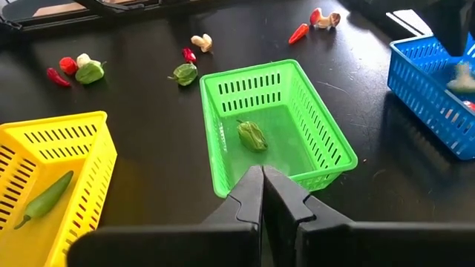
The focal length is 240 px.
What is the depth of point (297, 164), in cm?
25.6
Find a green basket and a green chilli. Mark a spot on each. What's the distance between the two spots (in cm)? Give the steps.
Green basket: pixel (278, 126), depth ≈ 29.1 cm
Green chilli: pixel (44, 198), depth ≈ 23.7 cm
Difference in the image plane ≈ 25.0 cm
Depth difference = 29.1 − 23.7 = 5.4 cm
Total distance = √(difference in the image plane² + depth difference²) = √(25.0² + 5.4²) = 25.6 cm
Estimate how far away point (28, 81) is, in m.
0.407
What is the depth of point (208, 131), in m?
0.222
